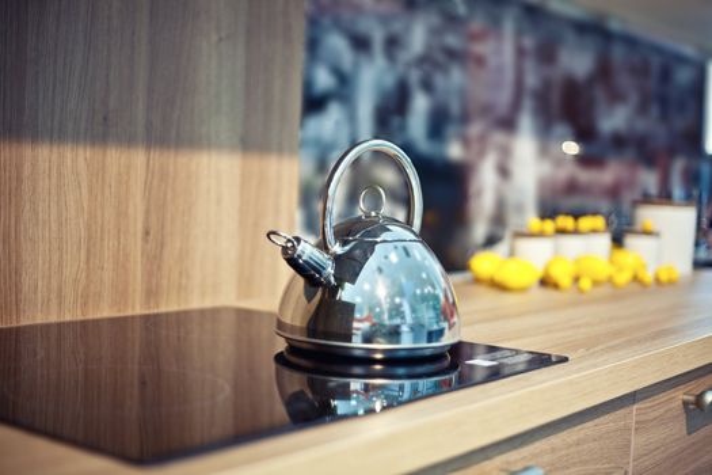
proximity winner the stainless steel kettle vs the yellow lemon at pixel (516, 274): The stainless steel kettle.
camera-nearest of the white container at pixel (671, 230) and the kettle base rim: The kettle base rim.
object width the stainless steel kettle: 0.19 m.
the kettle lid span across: 0.09 m.
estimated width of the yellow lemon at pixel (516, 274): 0.05 m.
